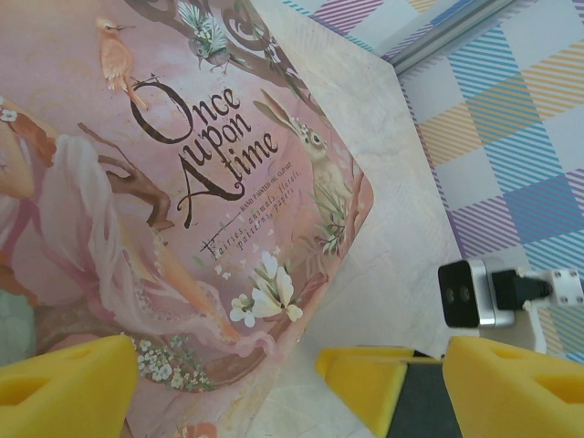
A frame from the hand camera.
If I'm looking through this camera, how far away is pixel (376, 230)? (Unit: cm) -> It's roughly 40.8 centimeters from the lens.
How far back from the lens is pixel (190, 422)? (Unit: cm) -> It's roughly 11.1 centimeters from the lens.
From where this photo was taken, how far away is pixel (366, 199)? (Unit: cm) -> Estimated at 23.0 centimeters.
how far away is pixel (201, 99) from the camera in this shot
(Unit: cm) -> 15.7 centimeters from the camera.
